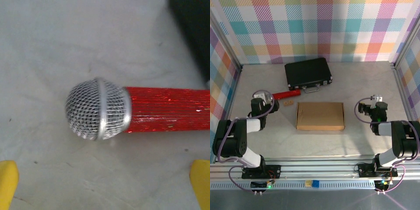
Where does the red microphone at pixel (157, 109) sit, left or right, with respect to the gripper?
right
